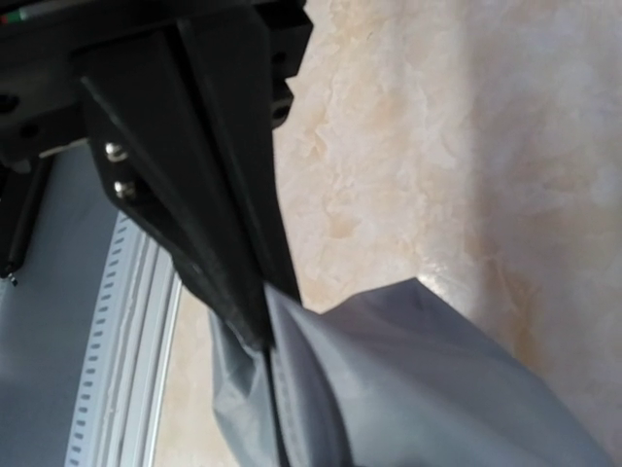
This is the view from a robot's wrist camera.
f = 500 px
Prompt: the spot at column 562, row 50 further than 20 inches from cam
Return JSON.
Response: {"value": false}

Prompt: Under 2 inches from the camera, the spot at column 338, row 341? Return JSON.
Response: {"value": false}

Prompt: Which of these is closer to the viewer: the spot at column 262, row 335 or the spot at column 559, row 31? Return JSON.
Response: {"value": "spot at column 262, row 335"}

Prompt: Compute the norm of the vector from the spot at column 338, row 341 to the spot at column 389, row 233. Use inches. Return JSON.
Response: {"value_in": 5.6}

Prompt: Estimate the camera's range to the spot at column 509, row 320. Use inches. Return JSON.
Response: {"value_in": 7.1}

Prompt: i need the depth for the spot at column 389, row 233
Use inches. Return JSON.
Response: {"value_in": 9.3}

Prompt: At what distance from the camera does the spot at column 580, row 220 appear, in inches? Return JSON.
Response: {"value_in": 6.9}

Prompt: Report the point-to-point distance between the spot at column 509, row 320 and the spot at column 580, row 220. Use inches. Return JSON.
Response: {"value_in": 1.9}

